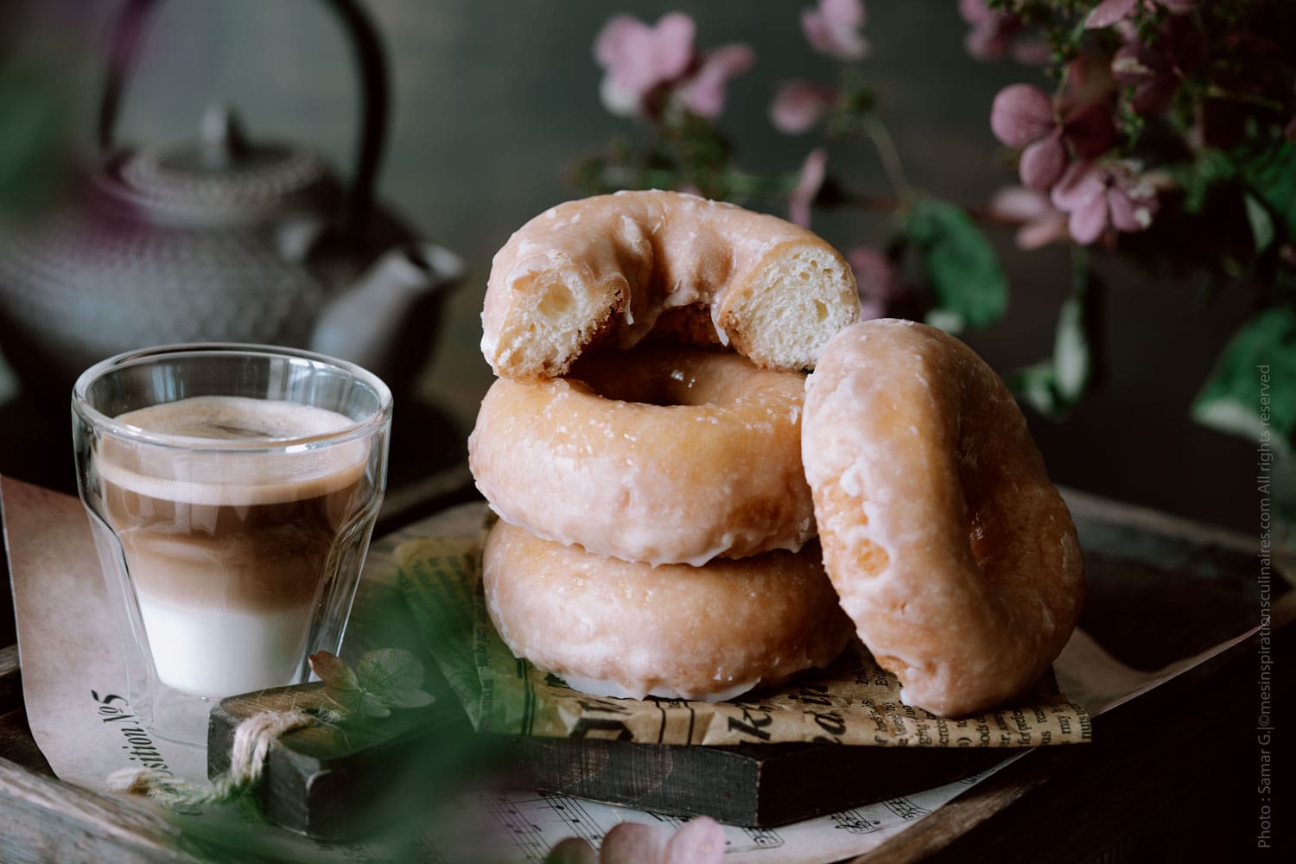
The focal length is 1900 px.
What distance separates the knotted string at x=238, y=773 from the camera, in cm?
41.8 centimetres
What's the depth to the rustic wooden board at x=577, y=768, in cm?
43.8 centimetres
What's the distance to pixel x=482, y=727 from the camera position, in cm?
43.8 centimetres
